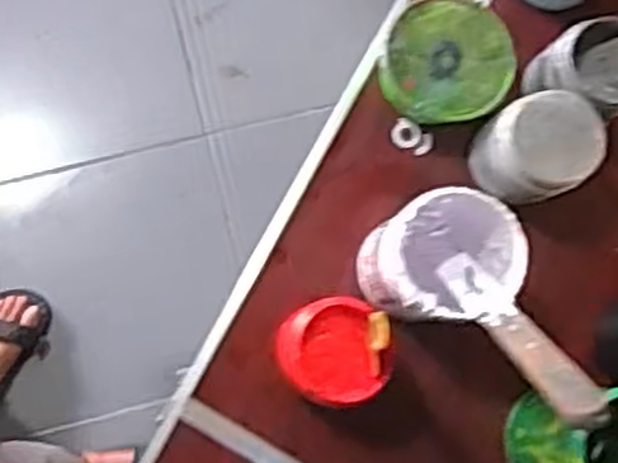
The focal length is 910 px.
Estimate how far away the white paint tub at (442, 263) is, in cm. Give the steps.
Edges: (356, 255), (529, 255)
Physical span ≈ 13.9 cm
Apparent span = 529 − 356 = 173 px
Distance = focal length × physical span ÷ apparent span = 910 × 13.9 ÷ 173 = 73.1 cm
